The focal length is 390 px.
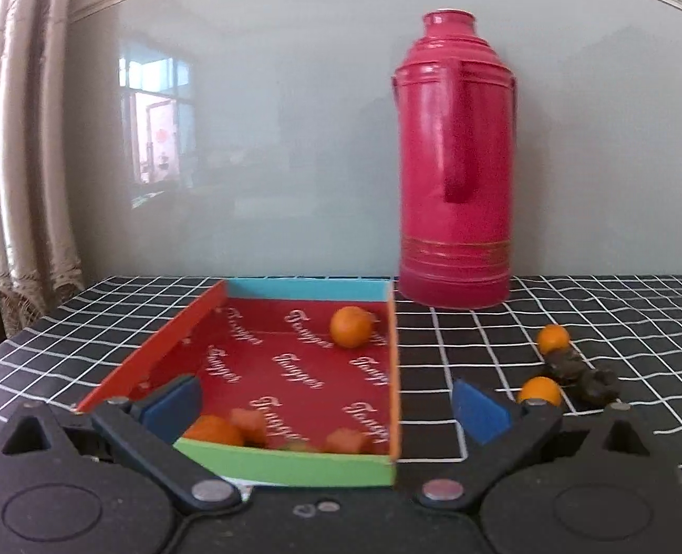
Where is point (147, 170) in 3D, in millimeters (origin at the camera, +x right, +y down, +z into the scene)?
(-336, -187, 607)

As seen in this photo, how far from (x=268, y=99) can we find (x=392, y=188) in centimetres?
23.7

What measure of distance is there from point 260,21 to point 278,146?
218 mm

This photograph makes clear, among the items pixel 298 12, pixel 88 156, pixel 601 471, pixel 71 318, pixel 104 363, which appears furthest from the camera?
pixel 88 156

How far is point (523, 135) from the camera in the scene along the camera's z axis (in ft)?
1.73

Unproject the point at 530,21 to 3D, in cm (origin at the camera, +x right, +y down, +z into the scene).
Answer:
(30.5, -40.7, 47.2)

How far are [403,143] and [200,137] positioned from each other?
33.6 centimetres

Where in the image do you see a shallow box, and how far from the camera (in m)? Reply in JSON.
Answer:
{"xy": [234, 329], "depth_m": 0.400}

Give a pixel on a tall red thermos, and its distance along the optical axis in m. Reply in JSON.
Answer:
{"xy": [455, 166], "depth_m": 0.381}

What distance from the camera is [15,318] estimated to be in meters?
0.52

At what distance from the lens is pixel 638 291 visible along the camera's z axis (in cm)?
46.8

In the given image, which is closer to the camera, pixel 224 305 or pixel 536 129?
pixel 224 305

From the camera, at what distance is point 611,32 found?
17.73 inches

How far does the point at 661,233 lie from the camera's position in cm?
52.9

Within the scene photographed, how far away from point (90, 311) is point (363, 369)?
391 millimetres

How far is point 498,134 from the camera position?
40.4 cm

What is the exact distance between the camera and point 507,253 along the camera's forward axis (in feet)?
1.51

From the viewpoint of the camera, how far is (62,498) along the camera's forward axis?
0.149 feet

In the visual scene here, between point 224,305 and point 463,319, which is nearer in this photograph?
point 224,305
